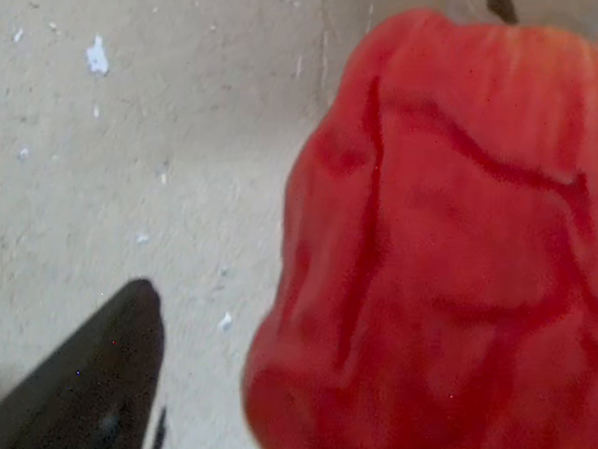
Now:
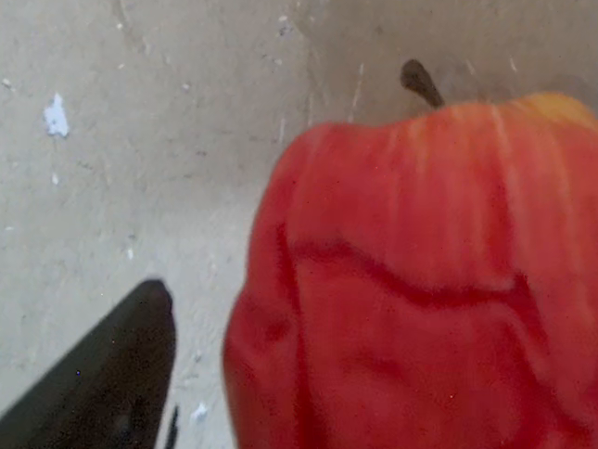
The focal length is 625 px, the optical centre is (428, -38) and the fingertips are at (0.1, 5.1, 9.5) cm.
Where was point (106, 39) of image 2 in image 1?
out of view
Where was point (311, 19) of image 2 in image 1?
out of view
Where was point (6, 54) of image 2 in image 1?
[52, 0]
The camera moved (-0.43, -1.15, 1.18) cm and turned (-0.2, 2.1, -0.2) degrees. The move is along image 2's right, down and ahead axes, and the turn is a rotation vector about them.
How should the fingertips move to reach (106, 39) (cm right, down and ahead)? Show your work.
Same point in image 1: out of view, so can't triangulate
Depth by eye ≈ 14.0 cm
Right of the camera = (x - centre x) * depth / focal length = (106 - 428) * 14.0 / 625 = -7.2 cm
Down from the camera = (y - centre y) * depth / focal length = (39 - (-38)) * 14.0 / 625 = 1.7 cm
From the fingertips = (right, down, depth) - fingertips = (-7.2, 1.7, 14.0) - (0.1, 5.1, 9.5) = (-7.3, -3.4, 4.5) cm
Is that point where the fingertips would close? no
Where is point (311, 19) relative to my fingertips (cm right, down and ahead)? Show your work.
Same point in image 1: out of view, so can't triangulate
Depth by eye ≈ 13.5 cm
Right of the camera = (x - centre x) * depth / focal length = (311 - 428) * 13.5 / 625 = -2.5 cm
Down from the camera = (y - centre y) * depth / focal length = (19 - (-38)) * 13.5 / 625 = 1.2 cm
From the fingertips = (right, down, depth) - fingertips = (-2.5, 1.2, 13.5) - (0.1, 5.1, 9.5) = (-2.6, -3.9, 4.0) cm
Is that point where the fingertips would close? no
